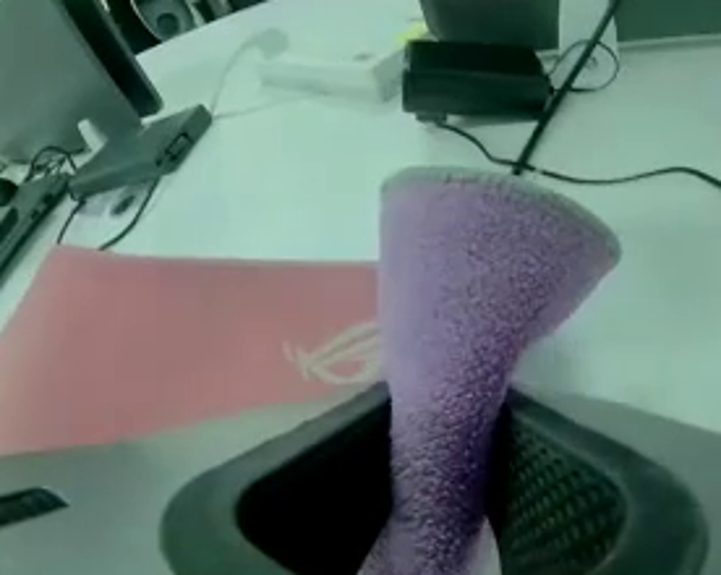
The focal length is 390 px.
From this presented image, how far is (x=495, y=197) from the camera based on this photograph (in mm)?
87

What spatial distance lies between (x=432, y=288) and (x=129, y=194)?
0.411 metres

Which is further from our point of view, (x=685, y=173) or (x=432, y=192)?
(x=685, y=173)

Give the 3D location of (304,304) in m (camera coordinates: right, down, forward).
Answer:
(-0.029, 0.009, 0.208)

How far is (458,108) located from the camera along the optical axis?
21.7cm

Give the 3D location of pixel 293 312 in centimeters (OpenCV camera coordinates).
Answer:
(-3.4, 1.3, 20.9)

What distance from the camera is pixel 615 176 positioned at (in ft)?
0.542

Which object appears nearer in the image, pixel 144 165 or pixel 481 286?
pixel 481 286

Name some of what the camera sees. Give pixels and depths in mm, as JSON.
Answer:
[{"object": "cloth", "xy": [471, 338], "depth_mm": 85}]

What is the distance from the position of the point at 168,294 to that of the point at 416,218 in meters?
0.219

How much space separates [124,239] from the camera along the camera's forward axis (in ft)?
1.118

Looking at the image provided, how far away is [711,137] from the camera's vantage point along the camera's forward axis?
0.479 feet

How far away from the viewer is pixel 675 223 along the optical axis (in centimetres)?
13.8

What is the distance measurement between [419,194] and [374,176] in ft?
0.509

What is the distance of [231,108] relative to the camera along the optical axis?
1.394 ft

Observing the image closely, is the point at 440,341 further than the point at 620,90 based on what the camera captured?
No

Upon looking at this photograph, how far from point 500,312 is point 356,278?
0.123 m

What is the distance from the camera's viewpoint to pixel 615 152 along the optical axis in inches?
6.74
